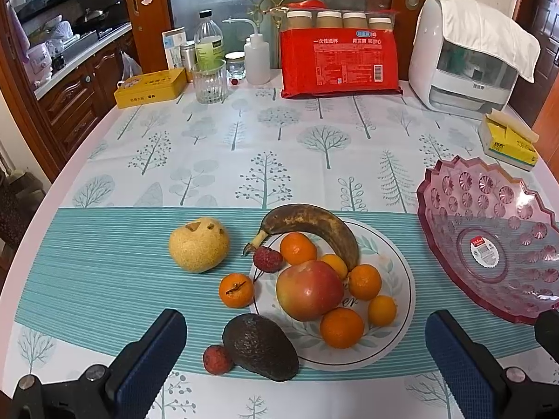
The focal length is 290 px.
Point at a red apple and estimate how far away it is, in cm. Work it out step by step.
Location: (309, 291)
Edge pixels: (281, 308), (336, 272)
Apparent size = √((336 − 281)² + (308 − 272)²) = 66 px
True size ≈ 6.7 cm
Distance = focal length × true size / apparent size = 290 × 6.7 / 66 = 29.4 cm
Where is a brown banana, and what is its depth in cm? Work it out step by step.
Location: (318, 226)
Edge pixels: (259, 227), (356, 239)
Apparent size = √((356 − 259)² + (239 − 227)²) = 98 px
True size ≈ 12.2 cm
Distance = focal length × true size / apparent size = 290 × 12.2 / 98 = 36.1 cm
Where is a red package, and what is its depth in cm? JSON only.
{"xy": [339, 60], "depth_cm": 54.0}
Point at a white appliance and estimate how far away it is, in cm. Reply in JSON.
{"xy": [467, 65], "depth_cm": 49.2}
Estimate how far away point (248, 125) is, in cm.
52.7
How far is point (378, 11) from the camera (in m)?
0.51
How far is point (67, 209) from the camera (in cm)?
39.3
